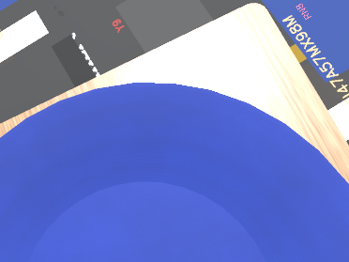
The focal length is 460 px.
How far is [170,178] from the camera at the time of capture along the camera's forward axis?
0.861 ft

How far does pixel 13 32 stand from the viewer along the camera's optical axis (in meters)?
0.31

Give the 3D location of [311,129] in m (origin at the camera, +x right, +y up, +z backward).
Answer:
(0.078, 0.001, -0.269)

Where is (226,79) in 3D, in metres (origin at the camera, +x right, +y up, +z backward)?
(0.031, 0.031, -0.282)

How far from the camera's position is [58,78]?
0.967 ft

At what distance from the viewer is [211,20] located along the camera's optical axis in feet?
0.97

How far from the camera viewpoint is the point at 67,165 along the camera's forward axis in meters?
0.26

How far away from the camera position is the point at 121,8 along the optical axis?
1.000 feet

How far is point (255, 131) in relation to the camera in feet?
0.82

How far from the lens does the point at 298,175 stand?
0.24m

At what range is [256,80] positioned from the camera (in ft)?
0.92
